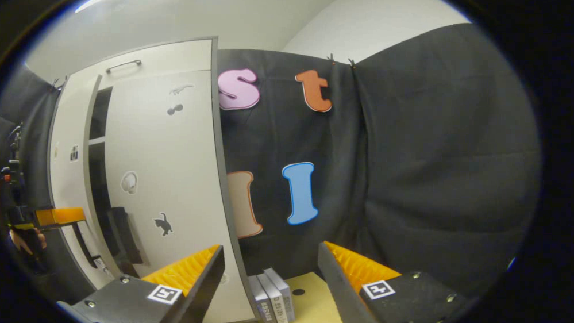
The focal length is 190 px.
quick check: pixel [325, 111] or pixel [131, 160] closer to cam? Pixel [131, 160].
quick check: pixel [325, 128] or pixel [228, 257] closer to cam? Pixel [228, 257].
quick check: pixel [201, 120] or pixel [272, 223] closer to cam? Pixel [201, 120].
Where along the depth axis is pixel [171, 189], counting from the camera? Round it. Roughly 0.33 m.
